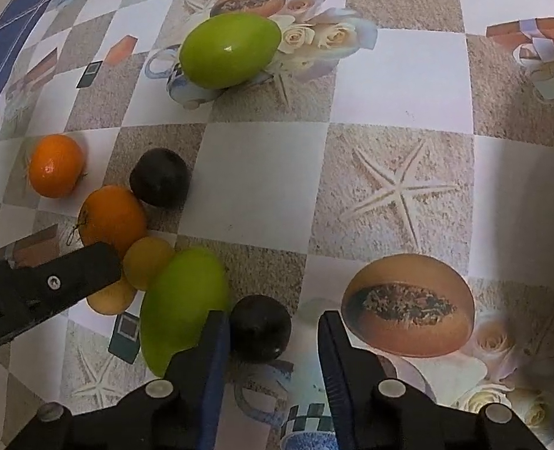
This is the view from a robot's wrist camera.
Question: What's the distance to the point at (433, 210) from the camera position, in centimeters? Roughly is fine.
Answer: Its depth is about 13cm.

Question: From where this photo was taken, how far away is the point at (387, 245), in centimeters? Roughly is fine.
Answer: Its depth is about 14cm.

Question: So how far away from us is the point at (423, 107) in this picture, in centimeters? Roughly is fine.
Answer: 15cm.

Question: I'd like the distance from the camera to the point at (399, 259). Answer in centimeters. Roughly is fine.
Answer: Looks like 13cm.

Question: Farther one, the point at (259, 276) or the point at (445, 316)?
Answer: I think the point at (259, 276).

Question: Now find how far the point at (259, 276) is from the point at (399, 259). Answer in centimeters. Roughly is fine.
Answer: My estimate is 6cm.

Question: Checking: how far is the point at (159, 309) from my camera right now, in centimeters? Roughly is fine.
Answer: Its depth is about 13cm.

